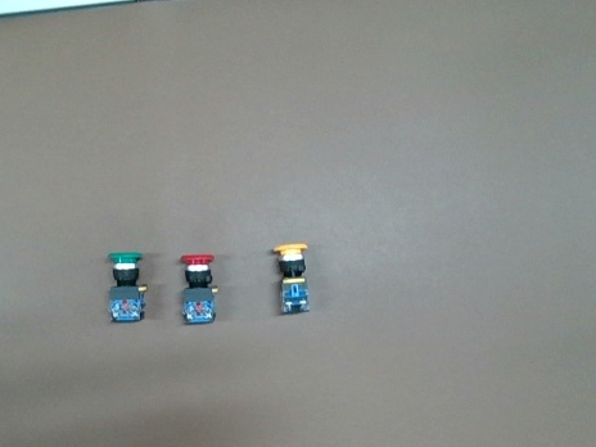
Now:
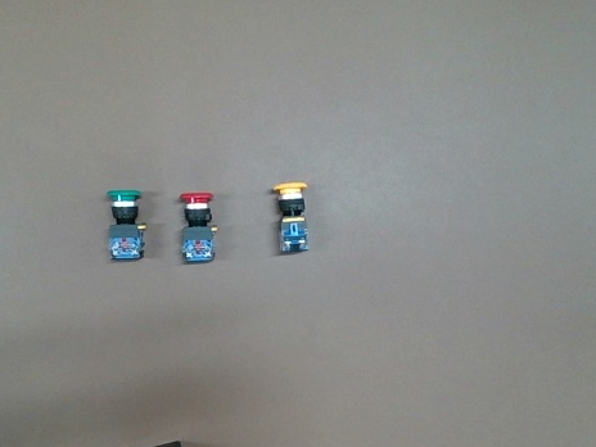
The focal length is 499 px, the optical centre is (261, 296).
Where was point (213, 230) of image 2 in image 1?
[214, 291]
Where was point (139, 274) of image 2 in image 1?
[139, 335]
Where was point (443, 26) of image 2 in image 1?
[437, 92]
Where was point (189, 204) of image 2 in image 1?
[190, 266]
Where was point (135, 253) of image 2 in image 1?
[135, 315]
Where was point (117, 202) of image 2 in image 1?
[118, 264]
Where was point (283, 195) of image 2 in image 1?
[283, 256]
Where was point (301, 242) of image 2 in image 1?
[302, 302]
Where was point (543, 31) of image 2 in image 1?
[535, 96]
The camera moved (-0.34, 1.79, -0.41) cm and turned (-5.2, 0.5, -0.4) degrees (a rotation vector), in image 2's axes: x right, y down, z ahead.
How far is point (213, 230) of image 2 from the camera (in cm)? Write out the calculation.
Match in image 1: (214, 291)
Lens distortion: small
With the camera's turn undone = (214, 291) rotated by (5.2, -0.5, 0.4) degrees = (210, 245)
Shift in y = 245 - 230 = 15 px
Pixels from centre = 245 - 296 = -51 px
Depth = (focal length * move down - pixels from centre * move ahead) / shift = (499 * 1.79 - (-51) * (-0.41)) / 15 = (893.21 - 20.91) / 15 = 872.3 / 15 = 58.2 cm
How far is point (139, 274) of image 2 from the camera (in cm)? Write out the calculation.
Match in image 1: (139, 335)
Lens distortion: small
With the camera's turn undone = (139, 335) rotated by (5.2, -0.5, 0.4) degrees = (135, 289)
Shift in y = 289 - 274 = 15 px
Pixels from centre = 289 - 296 = -7 px
Depth = (focal length * move down - pixels from centre * move ahead) / shift = (499 * 1.79 - (-7) * (-0.41)) / 15 = (893.21 - 2.87) / 15 = 890.34 / 15 = 59.4 cm
